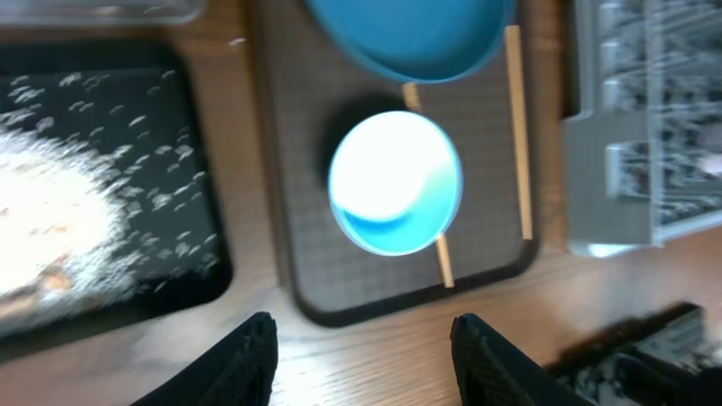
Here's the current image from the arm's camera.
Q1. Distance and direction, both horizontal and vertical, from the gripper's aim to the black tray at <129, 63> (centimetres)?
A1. 17.2 cm left, 4.7 cm up

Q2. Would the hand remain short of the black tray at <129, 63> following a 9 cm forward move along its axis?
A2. yes

